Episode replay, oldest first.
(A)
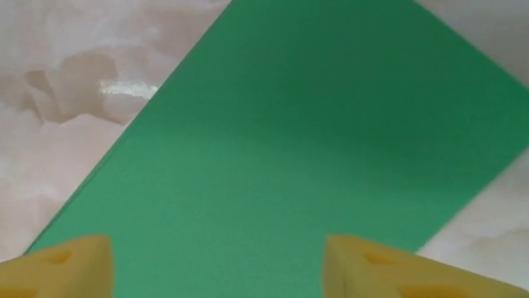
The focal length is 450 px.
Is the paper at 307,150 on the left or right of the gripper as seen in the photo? Right
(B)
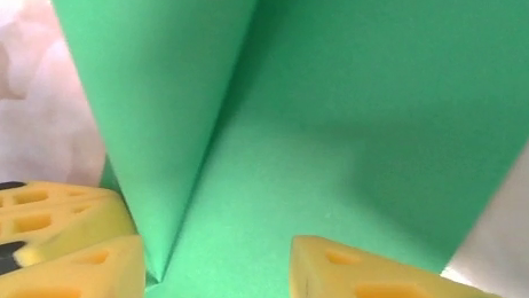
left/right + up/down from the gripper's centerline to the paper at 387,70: Right 4 cm, up 3 cm
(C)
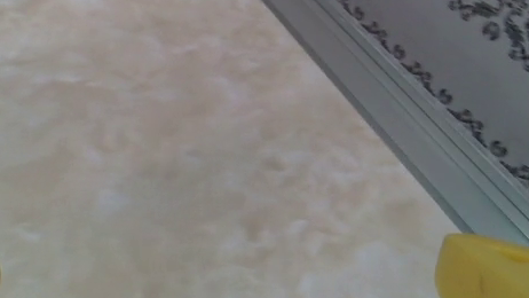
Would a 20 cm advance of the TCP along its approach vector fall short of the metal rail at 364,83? Yes
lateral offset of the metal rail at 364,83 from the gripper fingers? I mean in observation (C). Right 12 cm
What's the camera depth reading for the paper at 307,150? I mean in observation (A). ~15 cm
